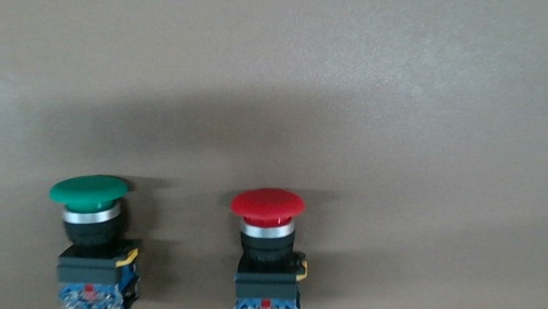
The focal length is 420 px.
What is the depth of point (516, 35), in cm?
21.7
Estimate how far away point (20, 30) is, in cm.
22.5
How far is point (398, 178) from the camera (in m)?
0.239
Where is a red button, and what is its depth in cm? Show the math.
Pixel: (266, 206)
Opposite edges: (231, 207), (304, 207)
Size in the image = 304 - 231 = 73 px
Real size: about 3.9 cm
Depth = focal length * real size / size in the image = 420 * 3.9 / 73 = 22.4 cm
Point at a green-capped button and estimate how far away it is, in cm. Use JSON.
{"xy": [89, 193], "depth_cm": 21.9}
